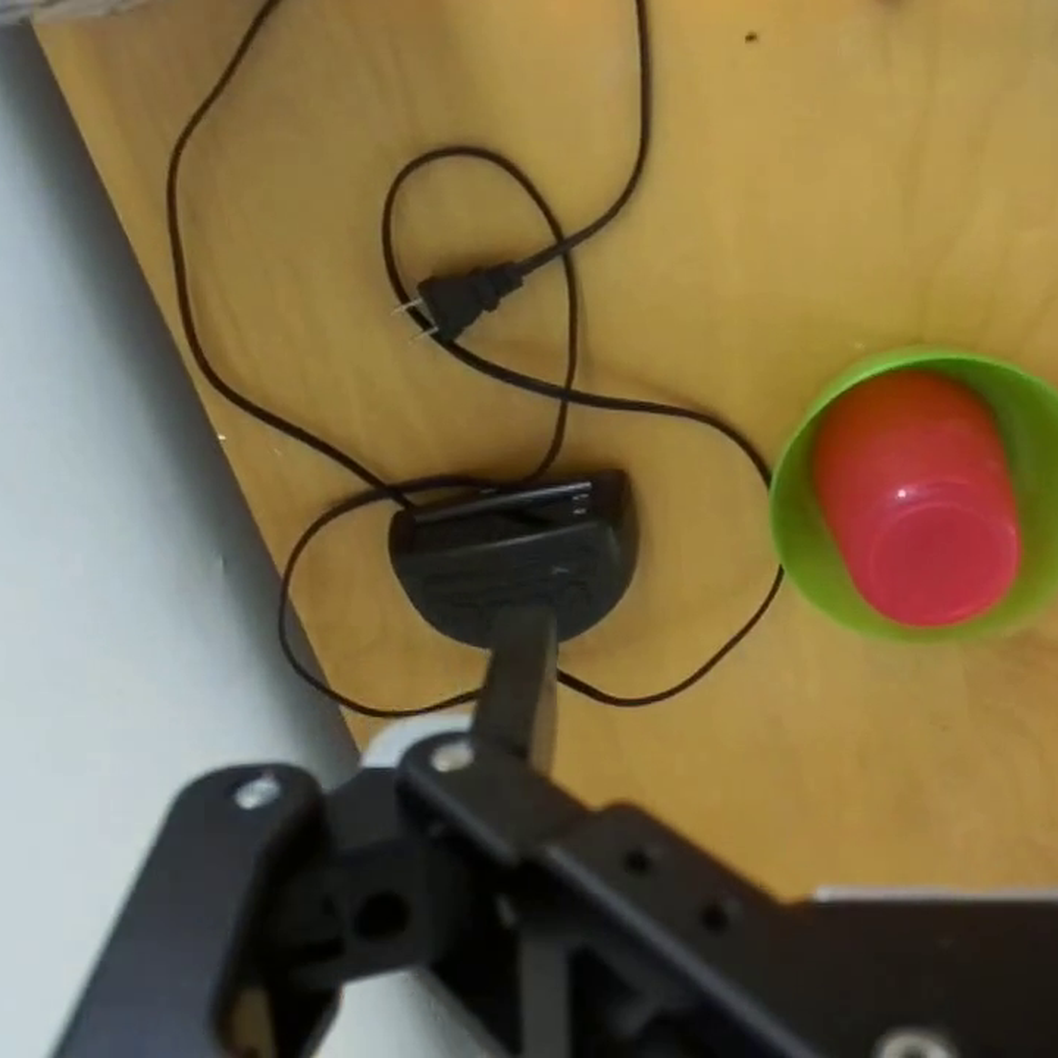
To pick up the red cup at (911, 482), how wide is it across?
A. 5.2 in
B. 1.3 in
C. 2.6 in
C.
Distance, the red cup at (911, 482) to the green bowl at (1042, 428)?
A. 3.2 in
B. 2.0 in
A.
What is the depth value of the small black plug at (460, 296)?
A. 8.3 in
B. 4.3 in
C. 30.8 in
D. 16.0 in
D.
